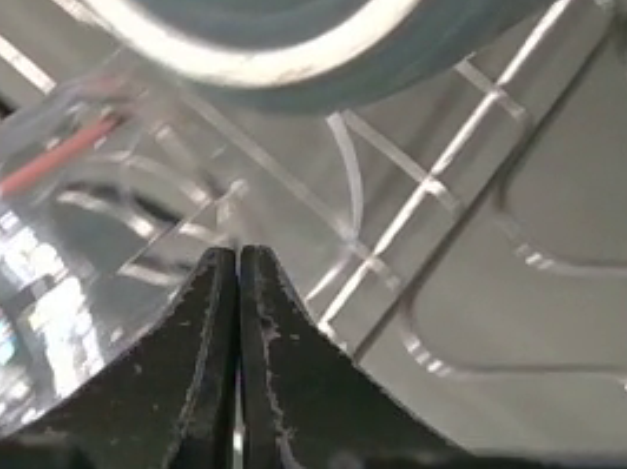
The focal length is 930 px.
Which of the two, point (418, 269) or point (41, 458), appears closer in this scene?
point (41, 458)

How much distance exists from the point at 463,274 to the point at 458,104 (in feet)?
0.164

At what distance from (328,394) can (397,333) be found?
0.192m

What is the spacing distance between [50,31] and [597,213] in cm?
17.8

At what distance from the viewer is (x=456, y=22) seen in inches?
4.14

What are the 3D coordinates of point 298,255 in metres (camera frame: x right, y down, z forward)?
(-0.005, 0.006, 0.284)

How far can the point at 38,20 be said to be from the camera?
11.54 inches

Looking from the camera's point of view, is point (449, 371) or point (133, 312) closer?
point (133, 312)

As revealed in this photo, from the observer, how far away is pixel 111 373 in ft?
0.310

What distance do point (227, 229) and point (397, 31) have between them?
0.100 m

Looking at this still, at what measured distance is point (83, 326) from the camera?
168mm

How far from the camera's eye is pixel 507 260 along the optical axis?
0.251m

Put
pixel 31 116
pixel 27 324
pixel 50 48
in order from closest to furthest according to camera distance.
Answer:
pixel 27 324, pixel 31 116, pixel 50 48

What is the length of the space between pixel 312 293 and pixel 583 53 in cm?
11.4

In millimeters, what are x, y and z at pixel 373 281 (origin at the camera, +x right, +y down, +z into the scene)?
(17, 13, 274)

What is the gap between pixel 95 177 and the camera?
0.183 metres

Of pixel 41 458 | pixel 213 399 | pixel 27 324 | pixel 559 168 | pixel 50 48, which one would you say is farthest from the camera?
pixel 50 48

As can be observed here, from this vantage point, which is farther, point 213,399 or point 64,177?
point 64,177

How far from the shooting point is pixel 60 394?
17.5cm

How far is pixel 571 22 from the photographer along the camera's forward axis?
21.2 cm

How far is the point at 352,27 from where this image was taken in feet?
0.351

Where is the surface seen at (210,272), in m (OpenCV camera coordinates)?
(-0.014, 0.005, 0.130)

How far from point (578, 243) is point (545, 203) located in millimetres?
13
